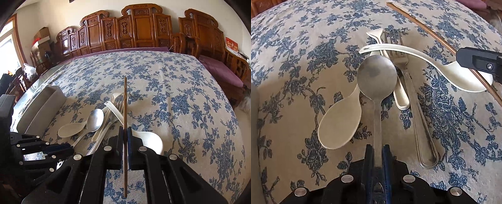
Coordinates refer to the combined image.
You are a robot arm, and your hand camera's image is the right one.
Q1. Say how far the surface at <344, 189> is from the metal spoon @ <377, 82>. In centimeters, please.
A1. 11.0

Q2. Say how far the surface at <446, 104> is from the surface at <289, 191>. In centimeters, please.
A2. 18.4

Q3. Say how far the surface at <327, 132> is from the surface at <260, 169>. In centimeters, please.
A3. 9.4

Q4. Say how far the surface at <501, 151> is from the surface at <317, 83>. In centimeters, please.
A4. 23.1

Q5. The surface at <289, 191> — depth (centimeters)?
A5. 10.6

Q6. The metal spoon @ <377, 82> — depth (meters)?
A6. 0.155

